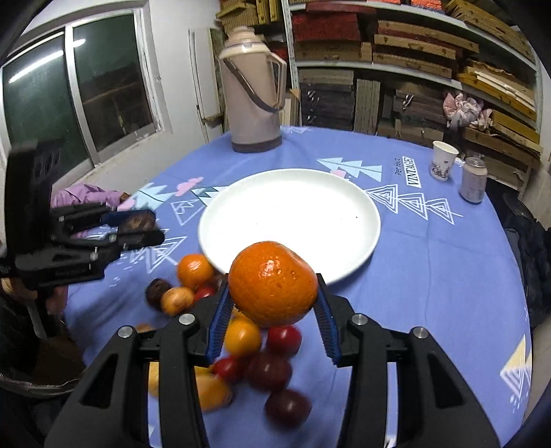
Prompt: in this photo, which way does the white oval plate @ (320, 215) have to slide to end up at the paper cup: right or left?
Response: Right

Prompt: From the camera's point of view, does the orange @ (272, 285) need to move closer or farther to get to the white oval plate @ (320, 215)?
Response: Farther

Prompt: one word, left or right: which side of the paper cup is the orange @ (272, 285) on in the picture?
Response: Left

Prompt: The orange @ (272, 285) is where the paper cup needs to go. Does it have to move closer to the camera or farther from the camera?
Response: Closer

Prompt: Relative to the photo, should the orange @ (272, 285) be pushed down or up so it arrives at the white oval plate @ (320, 215)?
Response: Up

